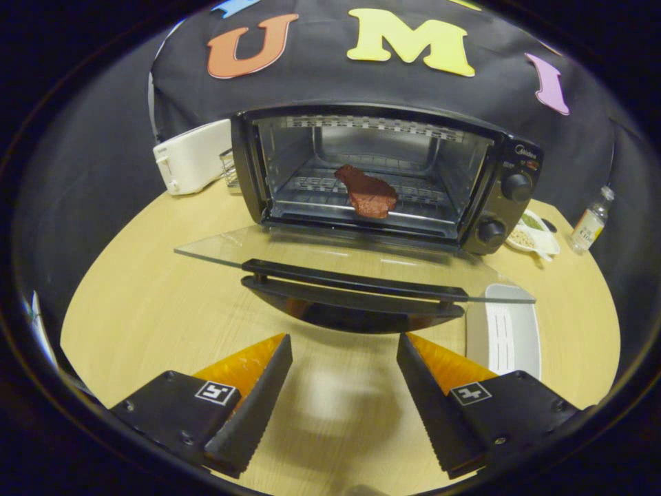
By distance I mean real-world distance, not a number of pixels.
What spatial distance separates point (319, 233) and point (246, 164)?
13.4 centimetres

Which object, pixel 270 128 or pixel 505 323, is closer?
pixel 505 323

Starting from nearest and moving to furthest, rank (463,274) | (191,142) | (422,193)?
(463,274), (422,193), (191,142)

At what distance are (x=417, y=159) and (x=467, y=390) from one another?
440 millimetres

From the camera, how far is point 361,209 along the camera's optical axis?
0.245 meters

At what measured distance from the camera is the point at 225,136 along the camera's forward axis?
44.5 centimetres

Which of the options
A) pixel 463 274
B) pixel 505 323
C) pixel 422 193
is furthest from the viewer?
pixel 422 193

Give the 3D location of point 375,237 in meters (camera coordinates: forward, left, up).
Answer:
(0.267, -0.055, 0.015)

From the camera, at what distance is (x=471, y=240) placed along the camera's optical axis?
0.767 ft

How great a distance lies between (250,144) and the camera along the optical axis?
0.213m

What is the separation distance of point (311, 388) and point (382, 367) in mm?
67

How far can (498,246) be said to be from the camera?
227 mm

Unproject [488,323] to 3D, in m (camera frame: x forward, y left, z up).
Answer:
(0.150, -0.141, -0.078)

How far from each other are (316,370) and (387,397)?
6.9 centimetres

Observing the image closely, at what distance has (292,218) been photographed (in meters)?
0.286

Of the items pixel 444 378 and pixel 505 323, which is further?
pixel 505 323

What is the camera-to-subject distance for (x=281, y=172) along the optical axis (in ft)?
0.950

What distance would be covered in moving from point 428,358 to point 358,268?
0.175 metres

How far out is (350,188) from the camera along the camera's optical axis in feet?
0.900

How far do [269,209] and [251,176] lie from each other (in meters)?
0.060

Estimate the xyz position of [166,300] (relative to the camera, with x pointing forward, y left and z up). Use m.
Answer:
(0.226, 0.222, -0.078)

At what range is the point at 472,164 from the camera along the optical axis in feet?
0.664

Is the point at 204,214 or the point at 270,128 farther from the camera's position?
the point at 204,214
